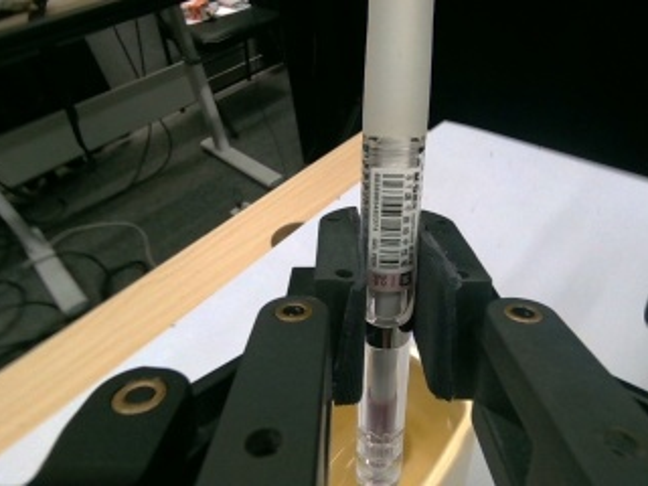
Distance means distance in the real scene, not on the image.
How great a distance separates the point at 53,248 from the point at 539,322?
169.7cm

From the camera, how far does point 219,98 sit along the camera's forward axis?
2194mm

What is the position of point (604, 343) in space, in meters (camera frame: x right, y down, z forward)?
(0.199, 0.071, 0.297)

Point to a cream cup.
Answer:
(440, 458)

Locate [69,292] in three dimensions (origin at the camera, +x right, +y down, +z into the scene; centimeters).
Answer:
(-71.8, 14.1, 129.1)

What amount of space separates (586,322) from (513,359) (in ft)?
0.988

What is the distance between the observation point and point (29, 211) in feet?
5.502

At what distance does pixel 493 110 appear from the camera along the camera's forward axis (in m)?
0.739

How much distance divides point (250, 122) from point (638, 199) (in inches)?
69.10

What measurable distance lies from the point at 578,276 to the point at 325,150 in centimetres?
117.4

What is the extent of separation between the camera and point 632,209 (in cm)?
38.7

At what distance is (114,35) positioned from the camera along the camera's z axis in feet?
4.923

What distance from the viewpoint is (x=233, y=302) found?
1.246 ft

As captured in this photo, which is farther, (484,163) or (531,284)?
(484,163)

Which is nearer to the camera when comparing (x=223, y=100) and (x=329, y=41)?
(x=329, y=41)

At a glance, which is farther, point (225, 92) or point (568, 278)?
point (225, 92)

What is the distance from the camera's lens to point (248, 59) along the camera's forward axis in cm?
221.7

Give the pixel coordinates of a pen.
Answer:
(393, 122)

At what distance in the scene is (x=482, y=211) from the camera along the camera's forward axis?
41.3 centimetres
